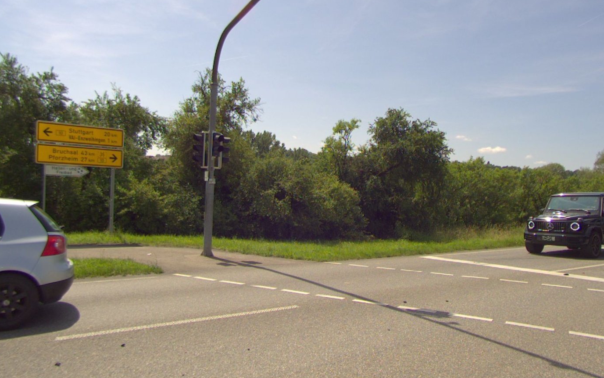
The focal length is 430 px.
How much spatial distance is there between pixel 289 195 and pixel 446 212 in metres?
13.4

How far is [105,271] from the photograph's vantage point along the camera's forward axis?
17.9 feet

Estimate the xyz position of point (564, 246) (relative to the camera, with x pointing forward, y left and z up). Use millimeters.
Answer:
(15321, -9321, -1950)

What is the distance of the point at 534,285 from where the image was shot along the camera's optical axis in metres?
7.90

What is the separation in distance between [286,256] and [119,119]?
11.9 m

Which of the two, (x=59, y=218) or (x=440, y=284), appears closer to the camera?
(x=59, y=218)

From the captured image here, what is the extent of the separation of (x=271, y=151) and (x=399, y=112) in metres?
9.19

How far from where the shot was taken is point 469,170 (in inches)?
1168

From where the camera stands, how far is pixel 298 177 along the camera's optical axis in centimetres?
1937

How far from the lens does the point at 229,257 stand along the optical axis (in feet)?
36.4

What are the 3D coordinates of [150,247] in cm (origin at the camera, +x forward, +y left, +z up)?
(1242, 438, -162)

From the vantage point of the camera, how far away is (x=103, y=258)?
546cm

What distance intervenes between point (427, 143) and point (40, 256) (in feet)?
79.3

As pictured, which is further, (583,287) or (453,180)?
(453,180)

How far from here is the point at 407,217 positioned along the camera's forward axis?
26001 mm

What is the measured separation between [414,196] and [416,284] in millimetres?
19831

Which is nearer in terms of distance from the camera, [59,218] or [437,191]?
[59,218]

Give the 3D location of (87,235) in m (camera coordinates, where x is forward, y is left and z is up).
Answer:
(5.39, 2.69, -0.56)

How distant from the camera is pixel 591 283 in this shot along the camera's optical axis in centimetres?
807

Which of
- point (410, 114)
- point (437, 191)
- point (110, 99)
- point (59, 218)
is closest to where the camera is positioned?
point (59, 218)

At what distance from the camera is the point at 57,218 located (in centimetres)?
617

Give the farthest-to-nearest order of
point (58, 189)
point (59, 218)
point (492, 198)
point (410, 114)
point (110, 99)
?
point (492, 198) → point (410, 114) → point (110, 99) → point (58, 189) → point (59, 218)

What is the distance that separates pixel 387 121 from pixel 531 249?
13.0 meters
